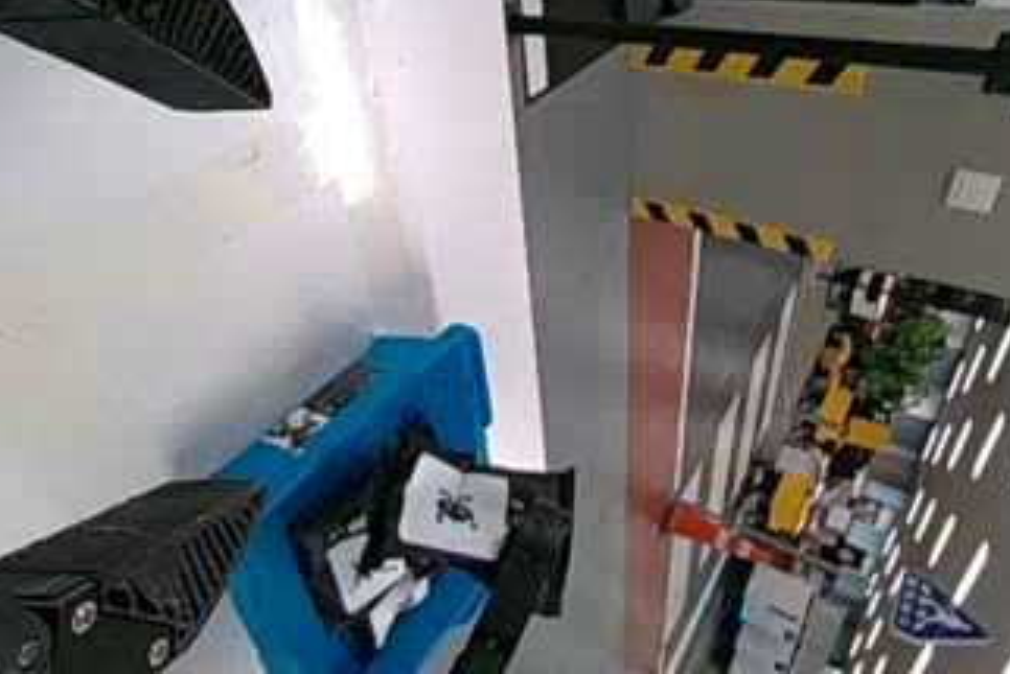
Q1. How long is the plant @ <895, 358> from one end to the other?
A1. 147 centimeters

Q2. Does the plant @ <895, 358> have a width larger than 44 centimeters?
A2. yep

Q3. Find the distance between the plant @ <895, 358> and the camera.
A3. 945 centimeters

